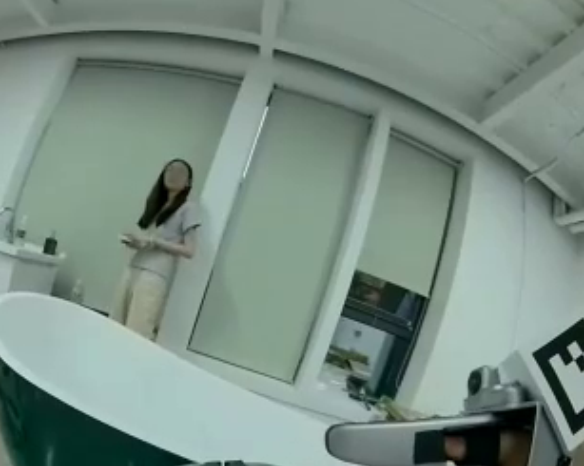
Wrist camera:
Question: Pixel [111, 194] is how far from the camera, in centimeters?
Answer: 199 cm from the camera.

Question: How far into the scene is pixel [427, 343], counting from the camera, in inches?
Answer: Pixel [427, 343] sits about 81 in away.

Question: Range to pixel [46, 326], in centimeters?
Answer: It's roughly 69 cm from the lens.

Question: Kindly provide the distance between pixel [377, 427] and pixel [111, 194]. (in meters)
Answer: Just about 2.37 m.

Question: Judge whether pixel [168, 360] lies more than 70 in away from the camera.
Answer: no

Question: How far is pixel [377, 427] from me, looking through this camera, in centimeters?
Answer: Pixel [377, 427] sits about 15 cm away.

